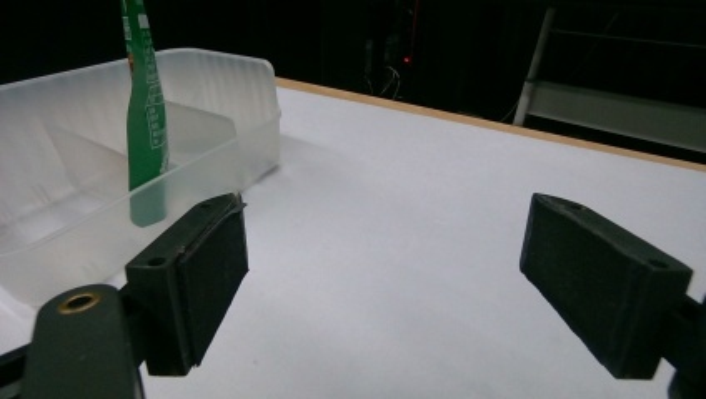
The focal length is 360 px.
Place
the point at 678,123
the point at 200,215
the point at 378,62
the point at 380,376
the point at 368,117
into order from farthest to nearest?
the point at 378,62
the point at 678,123
the point at 368,117
the point at 380,376
the point at 200,215

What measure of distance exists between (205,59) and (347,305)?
0.274 meters

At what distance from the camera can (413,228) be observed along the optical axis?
0.887 ft

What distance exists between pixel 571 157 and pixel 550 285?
1.069ft

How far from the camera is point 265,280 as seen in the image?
231mm

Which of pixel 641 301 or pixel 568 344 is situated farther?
pixel 568 344

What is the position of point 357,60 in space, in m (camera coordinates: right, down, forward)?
(0.025, -0.633, 1.628)

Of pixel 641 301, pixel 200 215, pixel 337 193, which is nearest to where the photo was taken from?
pixel 641 301

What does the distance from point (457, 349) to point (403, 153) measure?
0.211m

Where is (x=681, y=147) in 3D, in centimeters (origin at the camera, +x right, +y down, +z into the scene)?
(118.5, -19.2, 128.7)

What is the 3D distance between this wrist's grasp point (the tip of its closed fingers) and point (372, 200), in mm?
188

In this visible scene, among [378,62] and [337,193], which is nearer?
[337,193]

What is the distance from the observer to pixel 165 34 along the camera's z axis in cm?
124.5

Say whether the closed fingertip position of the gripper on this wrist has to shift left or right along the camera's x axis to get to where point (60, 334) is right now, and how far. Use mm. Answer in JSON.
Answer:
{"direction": "left", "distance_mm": 53}

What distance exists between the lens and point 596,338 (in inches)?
2.98

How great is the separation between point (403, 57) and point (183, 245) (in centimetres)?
208.7

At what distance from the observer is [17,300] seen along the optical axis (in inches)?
7.60

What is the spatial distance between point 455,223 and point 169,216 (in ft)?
0.671

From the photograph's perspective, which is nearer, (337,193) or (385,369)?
(385,369)

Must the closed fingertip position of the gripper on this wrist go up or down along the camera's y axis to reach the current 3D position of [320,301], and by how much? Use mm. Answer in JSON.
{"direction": "down", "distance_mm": 53}

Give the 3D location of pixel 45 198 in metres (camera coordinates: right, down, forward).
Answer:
(-0.244, -0.002, 0.286)

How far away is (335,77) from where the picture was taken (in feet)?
5.509

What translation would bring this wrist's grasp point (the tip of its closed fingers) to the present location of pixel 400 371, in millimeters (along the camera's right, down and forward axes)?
(17, 82, 78)

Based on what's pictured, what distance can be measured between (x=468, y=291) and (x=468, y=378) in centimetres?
5.3

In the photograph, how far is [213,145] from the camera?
30.1cm

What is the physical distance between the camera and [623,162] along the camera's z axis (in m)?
0.355

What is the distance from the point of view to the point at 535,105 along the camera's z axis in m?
1.477
